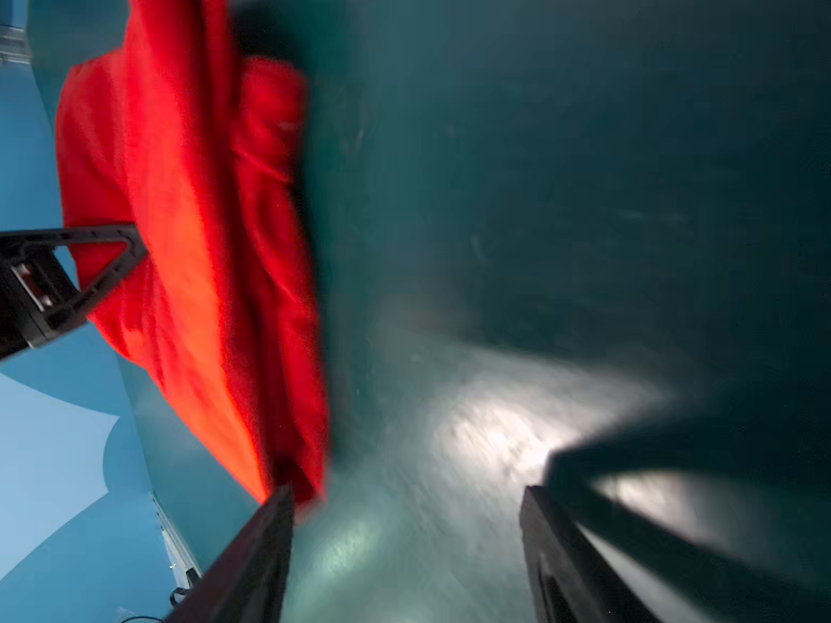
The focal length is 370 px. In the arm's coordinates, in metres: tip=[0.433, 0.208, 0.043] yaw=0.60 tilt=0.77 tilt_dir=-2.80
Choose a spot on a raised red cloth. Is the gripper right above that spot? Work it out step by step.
Raised red cloth: at (191, 224)
Spot straight below the gripper: (459, 460)
Offset right in the picture ~ -0.089 m
Offset up in the picture ~ 0.065 m
Picture right, in the arm's axes = (cos(yaw), sin(yaw)) = (cos(0.60), sin(0.60)) = (0.825, 0.565)
Picture up, in the arm's axes = (-sin(yaw), cos(yaw)) = (-0.565, 0.825)
Move = offset right * picture right + offset up * picture up = -0.089 * (0.825, 0.565) + 0.065 * (-0.565, 0.825) = (-0.110, 0.003) m
New position = tip + move = (0.433, 0.208) + (-0.110, 0.003) = (0.323, 0.211) m
Distance to move = sqrt((-0.110)**2 + 0.003**2) = 0.110 m
Lined up (within 0.02 m)? 0.110 >= 0.02, so no
